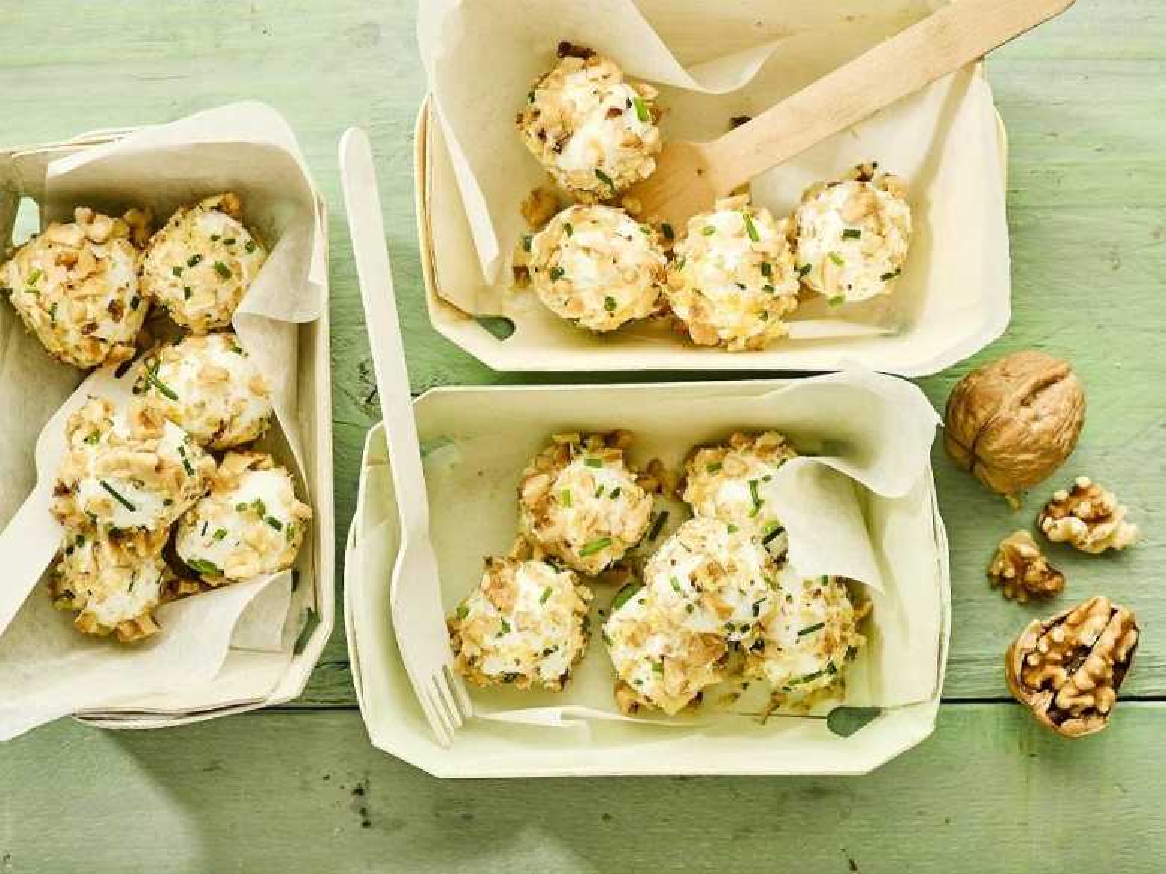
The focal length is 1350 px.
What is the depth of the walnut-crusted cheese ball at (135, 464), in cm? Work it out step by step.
Edges: (60, 465), (217, 465)
Actual size ≈ 4.0 cm
Apparent size = 217 − 60 = 157 px
Distance = focal length × actual size / apparent size = 1350 × 4.0 / 157 = 34.4 cm
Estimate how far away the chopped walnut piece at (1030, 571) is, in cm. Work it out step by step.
Edges: (1001, 540), (1049, 600)
Actual size ≈ 2.1 cm
Apparent size = √((1049 − 1001)² + (600 − 540)²) = 77 px
Distance = focal length × actual size / apparent size = 1350 × 2.1 / 77 = 36.8 cm
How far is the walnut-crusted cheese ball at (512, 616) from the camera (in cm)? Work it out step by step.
Edges: (448, 624), (590, 624)
Actual size ≈ 3.8 cm
Apparent size = 590 − 448 = 142 px
Distance = focal length × actual size / apparent size = 1350 × 3.8 / 142 = 36.1 cm
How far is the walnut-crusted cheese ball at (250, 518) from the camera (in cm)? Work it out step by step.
Edges: (285, 468), (206, 585)
Actual size ≈ 3.7 cm
Apparent size = √((285 − 206)² + (585 − 468)²) = 141 px
Distance = focal length × actual size / apparent size = 1350 × 3.7 / 141 = 35.4 cm
